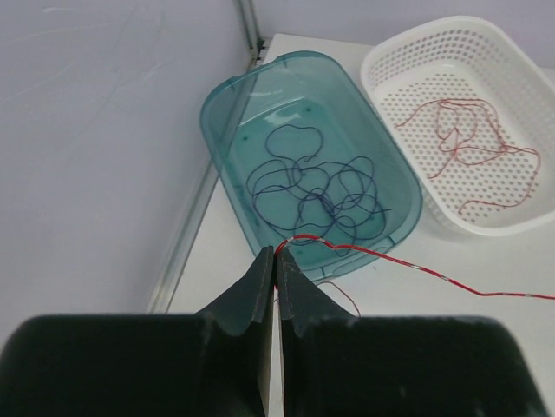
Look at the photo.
distance the white perforated basket at (460, 58) and the teal bin at (307, 160)
In cm, please. Digits only.
Answer:
32.9
Is the teal bin more than 20 centimeters in width? Answer yes or no.
Answer:
Yes.
